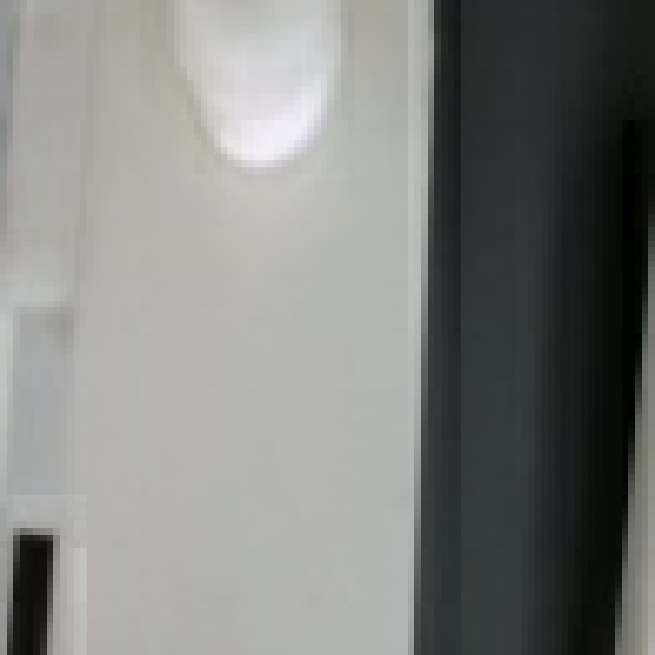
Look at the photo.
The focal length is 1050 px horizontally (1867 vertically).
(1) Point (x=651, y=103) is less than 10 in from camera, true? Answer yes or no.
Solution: yes
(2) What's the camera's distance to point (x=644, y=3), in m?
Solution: It's about 0.184 m away.
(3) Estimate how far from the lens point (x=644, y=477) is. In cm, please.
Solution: Approximately 18.3 cm.
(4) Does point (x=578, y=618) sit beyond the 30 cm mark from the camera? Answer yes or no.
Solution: no
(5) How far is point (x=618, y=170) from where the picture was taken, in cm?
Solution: 18.9 cm.
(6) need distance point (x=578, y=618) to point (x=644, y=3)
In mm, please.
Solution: It comes to 68 mm.
